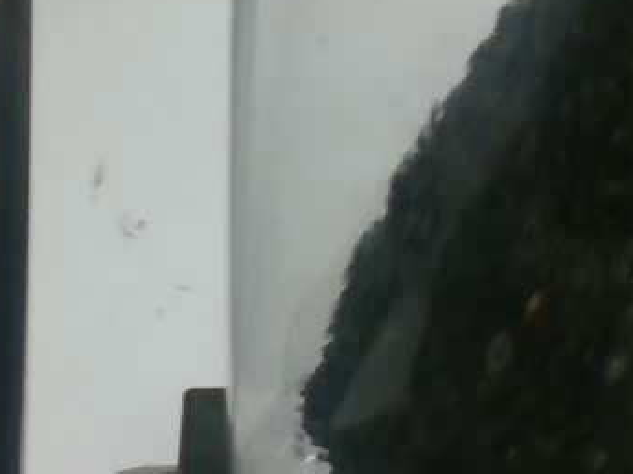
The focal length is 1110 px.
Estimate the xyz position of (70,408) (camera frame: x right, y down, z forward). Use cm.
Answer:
(-9.7, 6.8, 43.4)

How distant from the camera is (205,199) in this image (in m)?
0.437

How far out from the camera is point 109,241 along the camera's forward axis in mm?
460

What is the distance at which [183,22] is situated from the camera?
0.487 m

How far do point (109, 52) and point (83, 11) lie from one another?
0.038 metres

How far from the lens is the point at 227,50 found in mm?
464

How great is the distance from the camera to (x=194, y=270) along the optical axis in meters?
0.425

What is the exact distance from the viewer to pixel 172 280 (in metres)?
0.431

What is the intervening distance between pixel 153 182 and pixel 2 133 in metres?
0.311

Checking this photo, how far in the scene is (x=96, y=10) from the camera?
52.8 centimetres

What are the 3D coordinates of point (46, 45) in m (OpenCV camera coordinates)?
(-0.133, -0.095, 0.541)

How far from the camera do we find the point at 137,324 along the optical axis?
1.418 feet

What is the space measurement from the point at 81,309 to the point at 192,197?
6.7 cm

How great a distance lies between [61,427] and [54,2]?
0.229 m

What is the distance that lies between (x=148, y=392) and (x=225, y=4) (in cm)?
17.1

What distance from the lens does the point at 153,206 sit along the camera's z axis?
17.83 inches

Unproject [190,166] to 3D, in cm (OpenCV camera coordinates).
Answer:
(-5.1, -2.9, 44.9)
